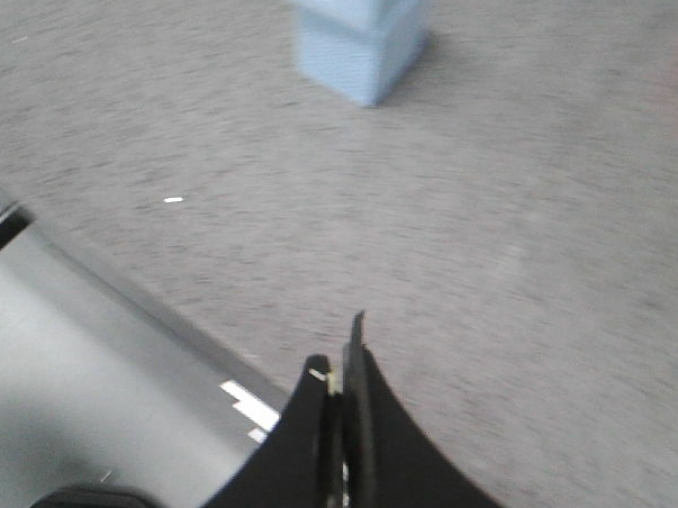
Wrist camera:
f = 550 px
Pixel 179,35 sits 39.4 cm from the camera.
Taking depth into account, pixel 507,425 and pixel 544,171 are 16.0 cm apart.
The distance between the lens and pixel 524,323 is 30.0 cm.
The depth at pixel 544,171 is 34.8 cm.
The additional distance from the camera to pixel 183,440, beyond pixel 418,300, is 71.5 cm.
Relative to the camera, pixel 147,395 is deeper than pixel 507,425 by 75.4 cm.
Straight-line distance, pixel 524,323 to pixel 179,35: 30.3 cm.
